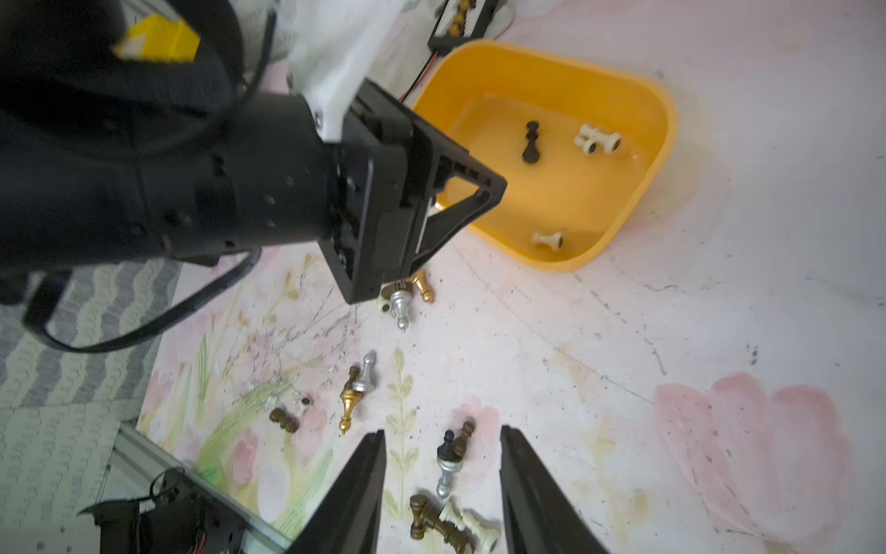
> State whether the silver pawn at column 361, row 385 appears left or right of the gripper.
Left for the silver pawn at column 361, row 385.
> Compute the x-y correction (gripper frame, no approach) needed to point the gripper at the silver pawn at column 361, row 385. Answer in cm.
It's 9 cm left and 17 cm down.
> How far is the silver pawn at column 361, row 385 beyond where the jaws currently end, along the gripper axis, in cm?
19 cm more.
